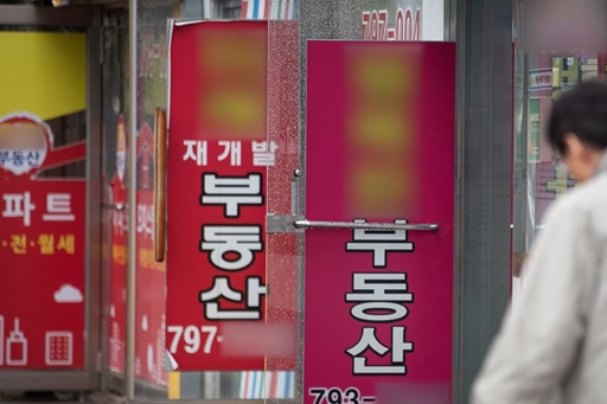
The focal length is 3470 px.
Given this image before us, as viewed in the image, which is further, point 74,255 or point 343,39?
point 74,255

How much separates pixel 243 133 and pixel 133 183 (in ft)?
4.07

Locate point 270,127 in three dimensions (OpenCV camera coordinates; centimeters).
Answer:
(-13, -30, 1383)

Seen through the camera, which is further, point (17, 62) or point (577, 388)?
point (17, 62)

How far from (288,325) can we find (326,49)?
1138 mm

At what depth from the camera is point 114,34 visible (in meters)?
23.9

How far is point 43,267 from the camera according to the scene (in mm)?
23857

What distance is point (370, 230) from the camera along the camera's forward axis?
46.0ft

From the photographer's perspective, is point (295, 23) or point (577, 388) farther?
point (295, 23)

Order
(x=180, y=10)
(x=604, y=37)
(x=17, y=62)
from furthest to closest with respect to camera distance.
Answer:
(x=17, y=62)
(x=180, y=10)
(x=604, y=37)

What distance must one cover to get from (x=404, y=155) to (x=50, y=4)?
36.6ft

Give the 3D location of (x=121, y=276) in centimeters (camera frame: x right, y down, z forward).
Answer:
(-123, 51, 2356)

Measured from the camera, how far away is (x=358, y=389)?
1413 cm

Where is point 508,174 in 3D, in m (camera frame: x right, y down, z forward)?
(0.84, -0.11, 14.19)

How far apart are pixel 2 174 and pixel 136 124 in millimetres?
5114

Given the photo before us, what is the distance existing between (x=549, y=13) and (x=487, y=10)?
0.79 metres

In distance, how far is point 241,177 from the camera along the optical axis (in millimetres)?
17770

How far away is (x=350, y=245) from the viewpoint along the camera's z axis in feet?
46.0

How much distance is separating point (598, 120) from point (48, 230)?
16861mm

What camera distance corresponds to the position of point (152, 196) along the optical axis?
779 inches

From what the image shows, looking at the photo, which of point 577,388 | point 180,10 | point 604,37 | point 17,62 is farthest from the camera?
point 17,62

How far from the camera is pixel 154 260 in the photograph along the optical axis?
18.5 m

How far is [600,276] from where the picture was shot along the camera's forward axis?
6885 mm
